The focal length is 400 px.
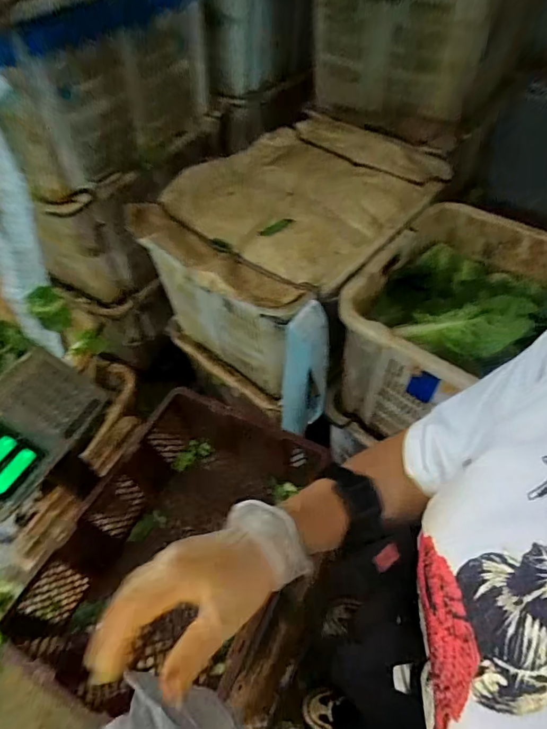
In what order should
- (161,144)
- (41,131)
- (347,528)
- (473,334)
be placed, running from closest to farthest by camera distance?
(347,528) < (473,334) < (41,131) < (161,144)

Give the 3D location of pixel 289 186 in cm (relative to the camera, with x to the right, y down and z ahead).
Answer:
(3.7, -42.6, 96.0)

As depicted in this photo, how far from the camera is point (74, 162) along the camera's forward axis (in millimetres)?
891

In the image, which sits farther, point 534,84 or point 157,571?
point 534,84

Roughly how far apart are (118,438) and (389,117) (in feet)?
3.441

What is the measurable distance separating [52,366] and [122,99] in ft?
2.511

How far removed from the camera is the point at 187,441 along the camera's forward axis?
864 mm

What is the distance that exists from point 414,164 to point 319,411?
0.682 m

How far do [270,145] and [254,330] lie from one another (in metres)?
0.596

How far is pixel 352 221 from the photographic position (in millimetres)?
887

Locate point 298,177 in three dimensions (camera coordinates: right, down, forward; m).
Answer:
(0.062, -0.460, 0.990)

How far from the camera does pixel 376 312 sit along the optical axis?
86.3cm

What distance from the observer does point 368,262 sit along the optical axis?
0.840 meters

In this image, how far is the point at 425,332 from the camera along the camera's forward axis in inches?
29.98

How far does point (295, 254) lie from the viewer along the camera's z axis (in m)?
0.815

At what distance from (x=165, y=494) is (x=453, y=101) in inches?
49.41

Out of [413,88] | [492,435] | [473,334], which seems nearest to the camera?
[492,435]

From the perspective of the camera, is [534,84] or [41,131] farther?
[534,84]

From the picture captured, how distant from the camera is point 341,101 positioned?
1146 mm

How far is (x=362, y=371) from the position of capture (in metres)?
0.832

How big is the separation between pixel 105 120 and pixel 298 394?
2.446 feet

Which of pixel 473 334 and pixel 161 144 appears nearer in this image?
pixel 473 334

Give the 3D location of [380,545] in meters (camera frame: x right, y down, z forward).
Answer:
(0.090, 0.151, 0.337)
